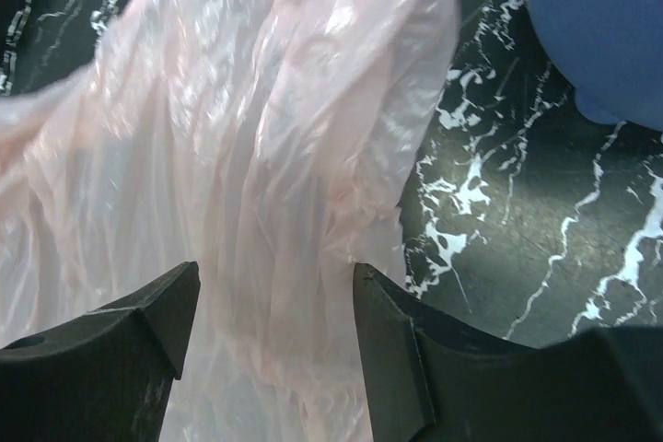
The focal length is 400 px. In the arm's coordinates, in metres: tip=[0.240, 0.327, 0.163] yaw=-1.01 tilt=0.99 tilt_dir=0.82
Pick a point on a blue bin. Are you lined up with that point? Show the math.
Blue bin: pixel (610, 40)
Spot straight below the gripper: (353, 262)
Offset right in the picture ≈ 0.134 m
Offset up in the picture ≈ 0.102 m
Picture right, in the arm's axes = (cos(yaw), sin(yaw)) = (cos(-1.01), sin(-1.01)) = (0.532, -0.847)
Picture up, in the arm's axes = (-sin(yaw), cos(yaw)) = (0.847, 0.532)
Move = offset right * picture right + offset up * picture up = 0.134 * (0.532, -0.847) + 0.102 * (0.847, 0.532) = (0.158, -0.059) m
New position = tip + move = (0.240, 0.327) + (0.158, -0.059) = (0.398, 0.268) m
Length of the move = sqrt(0.158^2 + (-0.059)^2) = 0.169 m
Lined up (within 0.02 m)? 0.169 >= 0.02, so no
